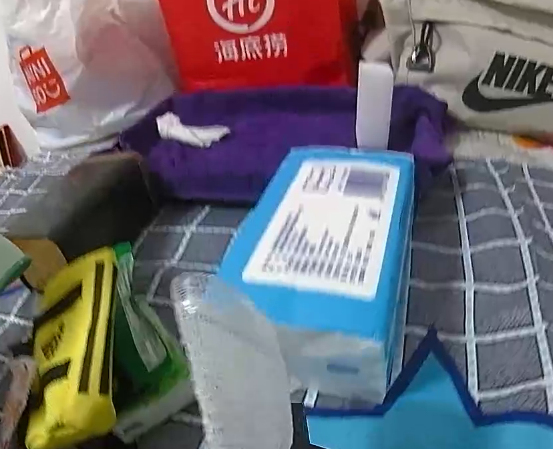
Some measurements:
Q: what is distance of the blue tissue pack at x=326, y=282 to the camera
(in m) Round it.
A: 0.18 m
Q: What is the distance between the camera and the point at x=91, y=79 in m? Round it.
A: 0.48 m
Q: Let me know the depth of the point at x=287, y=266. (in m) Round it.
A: 0.20 m
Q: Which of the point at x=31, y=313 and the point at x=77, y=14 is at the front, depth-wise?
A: the point at x=31, y=313
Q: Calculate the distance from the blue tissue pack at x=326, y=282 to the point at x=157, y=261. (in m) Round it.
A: 0.17 m
